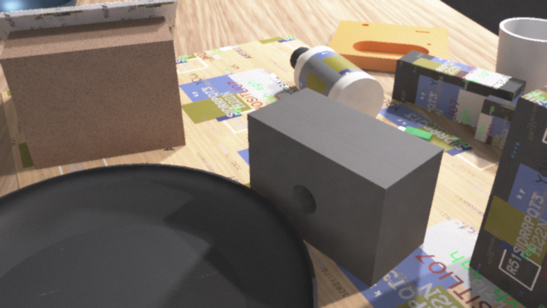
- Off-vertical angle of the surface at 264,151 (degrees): 0
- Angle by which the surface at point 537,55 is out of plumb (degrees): 8
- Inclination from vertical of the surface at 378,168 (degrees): 90
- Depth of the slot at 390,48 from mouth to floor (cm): 1.4
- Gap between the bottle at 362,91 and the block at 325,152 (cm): 6.8
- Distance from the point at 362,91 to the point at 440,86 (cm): 9.3
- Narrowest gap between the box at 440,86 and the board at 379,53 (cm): 4.6
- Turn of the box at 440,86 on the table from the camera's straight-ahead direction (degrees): 48
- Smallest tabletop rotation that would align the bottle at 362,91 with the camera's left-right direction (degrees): 66
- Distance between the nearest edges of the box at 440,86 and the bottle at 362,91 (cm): 4.4
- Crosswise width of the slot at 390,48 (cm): 4.6
